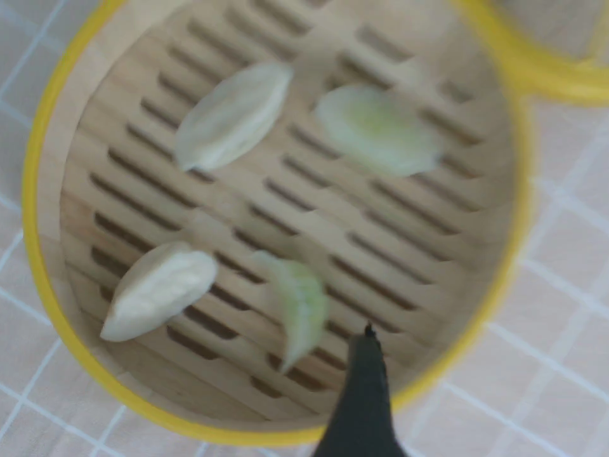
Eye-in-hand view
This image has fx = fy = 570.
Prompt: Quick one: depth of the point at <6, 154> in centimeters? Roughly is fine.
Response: 33 cm.

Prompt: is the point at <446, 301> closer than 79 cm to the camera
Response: Yep.

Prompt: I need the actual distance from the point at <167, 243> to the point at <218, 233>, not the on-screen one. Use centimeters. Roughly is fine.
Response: 3 cm.

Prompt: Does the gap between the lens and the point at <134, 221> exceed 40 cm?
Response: Nope.

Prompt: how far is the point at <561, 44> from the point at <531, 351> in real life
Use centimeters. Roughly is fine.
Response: 19 cm.

